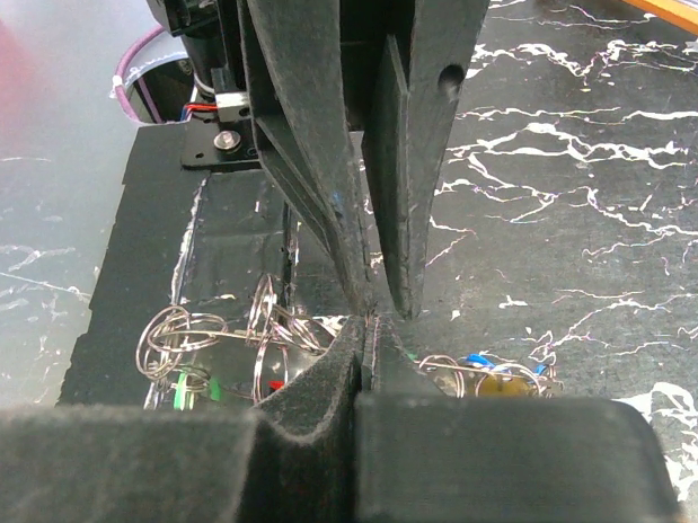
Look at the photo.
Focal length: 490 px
Which sits closer to the camera, the spot at (527,303) or the spot at (392,55), in this frame? Use a full sentence. Answer: The spot at (527,303) and the spot at (392,55) differ in depth, and the closer of them is the spot at (392,55).
Range to the spot at (654,260)? Use a full sentence. Answer: The spot at (654,260) has a depth from the camera of 28.9 cm.
Depth to the spot at (611,278), please. Use a full sentence. Answer: Measured from the camera, the spot at (611,278) is 28.6 cm away.
